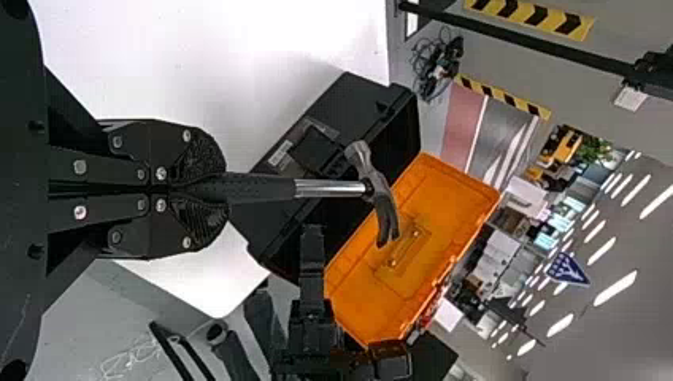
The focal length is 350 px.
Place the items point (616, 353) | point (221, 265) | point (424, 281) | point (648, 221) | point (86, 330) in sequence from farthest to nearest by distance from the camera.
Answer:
point (648, 221) → point (616, 353) → point (86, 330) → point (221, 265) → point (424, 281)

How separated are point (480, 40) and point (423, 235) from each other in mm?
2351

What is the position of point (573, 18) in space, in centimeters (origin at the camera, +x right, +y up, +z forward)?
(140.0, 101.0, 201.3)

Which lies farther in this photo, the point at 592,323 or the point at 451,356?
the point at 592,323

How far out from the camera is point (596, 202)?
1019.4cm

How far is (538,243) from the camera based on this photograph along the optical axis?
10.14 metres

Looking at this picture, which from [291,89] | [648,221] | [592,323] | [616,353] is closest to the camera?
[291,89]

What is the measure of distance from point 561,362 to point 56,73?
24.372 feet

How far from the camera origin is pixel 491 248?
30.231 ft

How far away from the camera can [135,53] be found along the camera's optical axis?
36.0cm

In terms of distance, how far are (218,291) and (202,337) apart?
1639mm

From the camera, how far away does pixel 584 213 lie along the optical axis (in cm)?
1025.6

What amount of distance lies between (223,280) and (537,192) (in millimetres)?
9826

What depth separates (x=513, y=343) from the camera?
319.93 inches

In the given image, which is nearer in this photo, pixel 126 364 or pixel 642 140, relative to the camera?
pixel 126 364

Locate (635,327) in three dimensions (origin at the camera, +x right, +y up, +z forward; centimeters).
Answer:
(392.4, -182.6, 448.2)

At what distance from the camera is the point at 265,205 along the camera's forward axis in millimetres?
516

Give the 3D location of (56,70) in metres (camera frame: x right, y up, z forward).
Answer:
(-0.262, 0.111, 0.318)

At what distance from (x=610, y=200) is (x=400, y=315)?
432.42 inches

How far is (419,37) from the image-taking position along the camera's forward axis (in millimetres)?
2172

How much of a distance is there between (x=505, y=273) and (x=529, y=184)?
2.58 meters

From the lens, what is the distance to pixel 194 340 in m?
2.01

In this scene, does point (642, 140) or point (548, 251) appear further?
point (548, 251)
